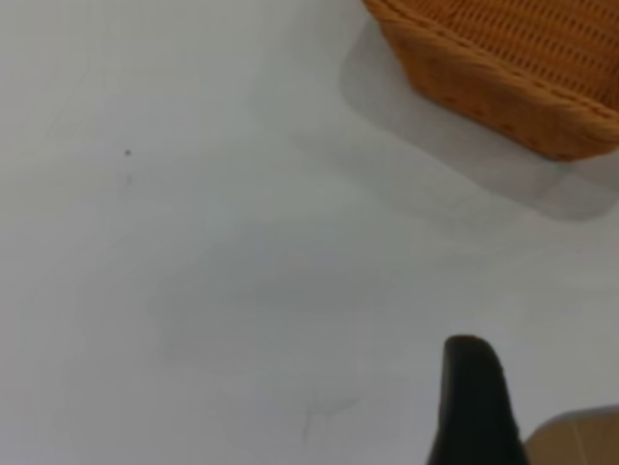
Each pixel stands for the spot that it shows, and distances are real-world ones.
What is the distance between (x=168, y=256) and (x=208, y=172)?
0.063 meters

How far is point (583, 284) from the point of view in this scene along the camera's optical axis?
454 millimetres

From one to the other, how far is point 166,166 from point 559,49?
0.277m

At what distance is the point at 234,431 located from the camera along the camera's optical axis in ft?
1.374

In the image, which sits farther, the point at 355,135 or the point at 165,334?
the point at 355,135

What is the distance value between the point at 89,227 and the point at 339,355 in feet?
0.573

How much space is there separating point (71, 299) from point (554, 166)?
31.2cm

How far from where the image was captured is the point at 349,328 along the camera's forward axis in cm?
44.4

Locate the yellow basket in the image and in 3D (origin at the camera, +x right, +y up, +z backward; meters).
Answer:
(553, 21), at (0.170, 0.147, -0.525)

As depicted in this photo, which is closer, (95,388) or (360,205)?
(95,388)

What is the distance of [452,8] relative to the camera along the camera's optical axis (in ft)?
1.743

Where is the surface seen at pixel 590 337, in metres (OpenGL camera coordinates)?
(0.163, -0.061, -0.439)

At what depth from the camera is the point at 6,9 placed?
22.10 inches

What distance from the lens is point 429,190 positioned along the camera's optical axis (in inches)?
19.12

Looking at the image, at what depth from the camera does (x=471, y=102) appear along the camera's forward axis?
478 mm

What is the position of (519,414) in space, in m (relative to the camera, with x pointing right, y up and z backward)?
(0.116, -0.100, -0.419)

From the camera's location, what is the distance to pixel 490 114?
1.570ft

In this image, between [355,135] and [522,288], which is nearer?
[522,288]
